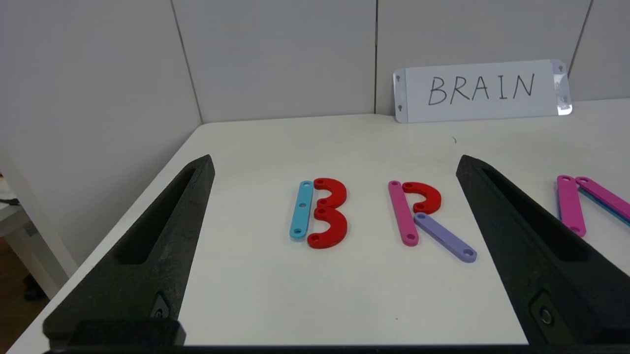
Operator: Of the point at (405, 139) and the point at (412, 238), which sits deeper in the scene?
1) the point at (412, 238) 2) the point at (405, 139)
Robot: 2)
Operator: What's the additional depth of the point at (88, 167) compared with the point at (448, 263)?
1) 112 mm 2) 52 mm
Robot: 1)
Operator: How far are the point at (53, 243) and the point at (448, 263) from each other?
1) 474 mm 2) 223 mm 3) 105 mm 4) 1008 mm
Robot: 1)
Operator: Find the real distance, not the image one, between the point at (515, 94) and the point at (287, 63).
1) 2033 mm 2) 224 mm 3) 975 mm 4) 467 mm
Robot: 4)
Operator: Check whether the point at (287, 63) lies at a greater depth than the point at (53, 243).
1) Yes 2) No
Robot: 1)
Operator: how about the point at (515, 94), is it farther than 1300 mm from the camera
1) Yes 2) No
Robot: 2)
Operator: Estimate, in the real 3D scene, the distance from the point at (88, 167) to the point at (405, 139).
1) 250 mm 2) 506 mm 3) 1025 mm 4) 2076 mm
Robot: 2)
